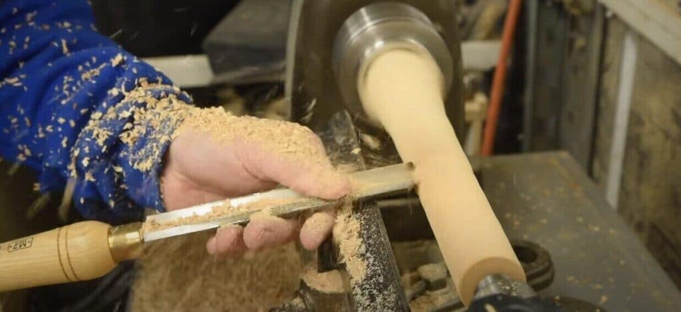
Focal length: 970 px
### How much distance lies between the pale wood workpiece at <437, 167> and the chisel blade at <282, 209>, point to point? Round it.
The actual distance between the pale wood workpiece at <437, 167> and the chisel blade at <282, 209> is close to 11 cm.

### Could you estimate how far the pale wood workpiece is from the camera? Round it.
The camera sees the pale wood workpiece at a depth of 64 cm.

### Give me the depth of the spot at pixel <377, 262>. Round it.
The distance between the lens and the spot at pixel <377, 262> is 61 cm.

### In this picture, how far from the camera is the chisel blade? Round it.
The chisel blade has a depth from the camera of 64 cm.

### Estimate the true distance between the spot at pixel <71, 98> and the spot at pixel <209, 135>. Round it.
A straight line from the spot at pixel <71, 98> to the spot at pixel <209, 135> would be 11 cm long.

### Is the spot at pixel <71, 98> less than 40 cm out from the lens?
No

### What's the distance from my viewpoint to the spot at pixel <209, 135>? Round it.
The photo places the spot at pixel <209, 135> at a depth of 71 cm.

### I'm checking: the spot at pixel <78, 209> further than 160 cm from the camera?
No

